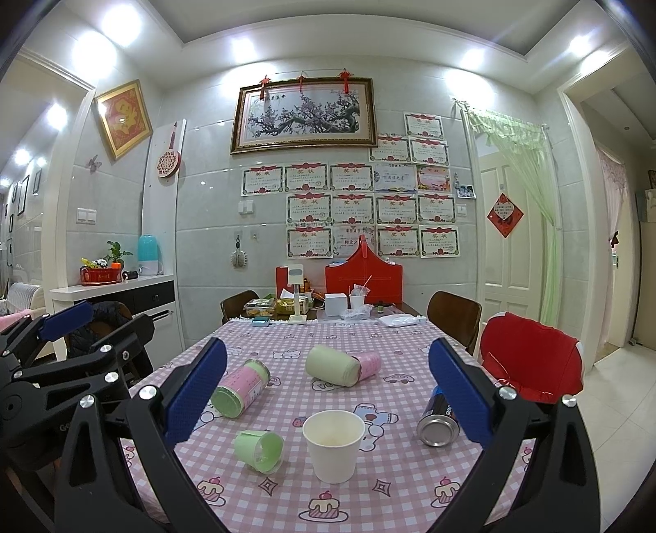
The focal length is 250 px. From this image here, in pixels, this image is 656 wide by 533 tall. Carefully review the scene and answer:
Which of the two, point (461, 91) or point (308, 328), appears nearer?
point (308, 328)

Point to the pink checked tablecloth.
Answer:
(410, 488)

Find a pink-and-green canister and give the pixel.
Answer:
(240,390)

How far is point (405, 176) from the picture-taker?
4.742 feet

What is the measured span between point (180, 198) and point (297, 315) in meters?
1.234

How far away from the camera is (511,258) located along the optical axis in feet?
6.132

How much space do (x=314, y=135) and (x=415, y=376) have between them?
1457mm

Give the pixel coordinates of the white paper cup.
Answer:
[334, 445]

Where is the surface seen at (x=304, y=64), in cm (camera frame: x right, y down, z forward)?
(-16.4, -150.4, 141.7)

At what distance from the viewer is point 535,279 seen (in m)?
1.639

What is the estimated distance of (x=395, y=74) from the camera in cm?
139.1

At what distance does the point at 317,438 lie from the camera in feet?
0.908

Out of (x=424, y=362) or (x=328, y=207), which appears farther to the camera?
(x=328, y=207)

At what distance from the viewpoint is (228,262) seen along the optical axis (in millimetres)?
1532

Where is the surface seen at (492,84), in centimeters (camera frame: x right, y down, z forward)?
(139.5, -154.7, 134.9)

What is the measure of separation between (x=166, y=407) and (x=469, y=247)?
1713 mm

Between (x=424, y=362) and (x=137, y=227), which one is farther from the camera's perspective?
(x=137, y=227)

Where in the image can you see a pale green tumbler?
(333, 365)

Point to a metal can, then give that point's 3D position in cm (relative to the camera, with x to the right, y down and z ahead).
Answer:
(439,422), at (15.3, 20.9, 27.3)

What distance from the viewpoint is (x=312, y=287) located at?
1.515 metres

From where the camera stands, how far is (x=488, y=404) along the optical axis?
0.205 feet

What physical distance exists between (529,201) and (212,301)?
265.2 centimetres

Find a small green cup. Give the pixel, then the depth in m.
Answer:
(259, 450), 0.246 m
